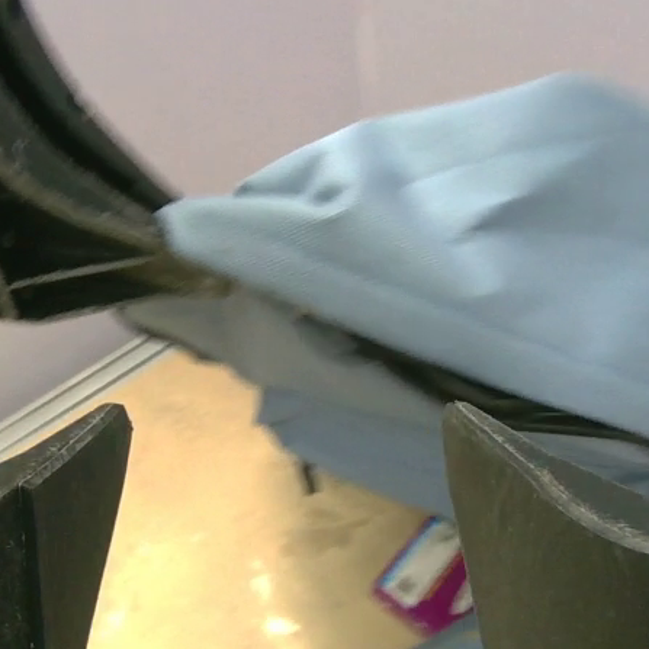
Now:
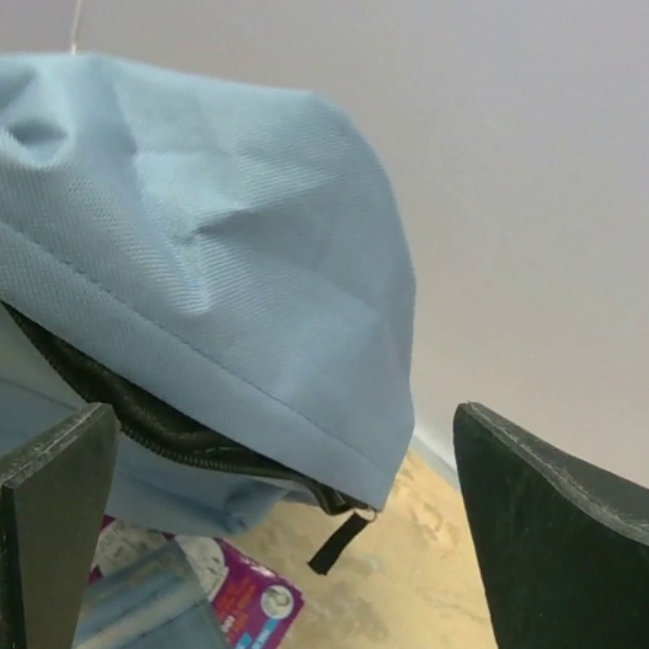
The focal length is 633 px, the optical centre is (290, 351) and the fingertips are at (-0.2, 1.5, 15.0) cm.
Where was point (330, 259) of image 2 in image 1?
[614, 220]
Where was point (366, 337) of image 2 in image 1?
out of view
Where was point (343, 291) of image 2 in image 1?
[639, 246]
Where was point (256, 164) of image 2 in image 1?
[513, 158]
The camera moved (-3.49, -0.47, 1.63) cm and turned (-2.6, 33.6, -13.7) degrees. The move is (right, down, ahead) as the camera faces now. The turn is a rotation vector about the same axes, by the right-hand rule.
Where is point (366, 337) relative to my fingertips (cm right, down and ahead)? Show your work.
Same point in image 1: out of view, so can't triangulate
Depth ≈ 22.5 cm
Right of the camera = (x − centre x) × depth / focal length = (366 − 290) × 22.5 / 633 = 2.7 cm
Down from the camera = (y − centre y) × depth / focal length = (337 − 351) × 22.5 / 633 = -0.5 cm
Offset = (right, down, depth) − fingertips = (2.7, -0.5, 22.5) − (-0.2, 1.5, 15.0) = (2.9, -2.0, 7.5) cm
Between the fingers? no
